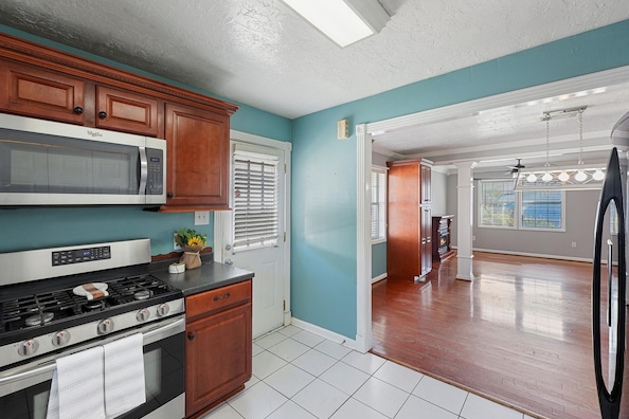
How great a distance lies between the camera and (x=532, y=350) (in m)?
2.86

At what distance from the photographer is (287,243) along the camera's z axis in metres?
3.31

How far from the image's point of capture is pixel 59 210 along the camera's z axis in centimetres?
173

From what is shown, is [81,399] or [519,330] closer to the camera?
[81,399]

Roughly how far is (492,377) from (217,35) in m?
3.29

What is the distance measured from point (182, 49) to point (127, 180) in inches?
37.2

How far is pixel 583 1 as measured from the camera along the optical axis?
1.50m

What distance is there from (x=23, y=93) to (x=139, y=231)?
105 centimetres

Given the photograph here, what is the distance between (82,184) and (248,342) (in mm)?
1520

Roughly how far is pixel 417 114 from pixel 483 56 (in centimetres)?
58

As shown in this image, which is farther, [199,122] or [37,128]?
[199,122]

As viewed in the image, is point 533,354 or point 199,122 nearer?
point 199,122

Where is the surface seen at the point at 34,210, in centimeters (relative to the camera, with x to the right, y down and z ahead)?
(-168, 0, 164)

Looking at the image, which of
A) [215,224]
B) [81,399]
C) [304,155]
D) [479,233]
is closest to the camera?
[81,399]

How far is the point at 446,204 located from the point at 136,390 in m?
8.69

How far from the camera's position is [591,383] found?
2.33m

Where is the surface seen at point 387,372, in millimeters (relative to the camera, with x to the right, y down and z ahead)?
(614, 1393, 2444)

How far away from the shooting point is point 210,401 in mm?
1891

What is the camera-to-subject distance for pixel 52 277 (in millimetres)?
1642

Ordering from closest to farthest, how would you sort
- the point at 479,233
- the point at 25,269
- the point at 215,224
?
the point at 25,269 < the point at 215,224 < the point at 479,233

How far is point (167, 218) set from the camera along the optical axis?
89.4 inches

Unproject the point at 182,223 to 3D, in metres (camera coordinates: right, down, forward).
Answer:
(-1.13, 0.12, 2.37)

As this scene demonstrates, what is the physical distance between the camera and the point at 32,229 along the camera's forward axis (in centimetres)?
163
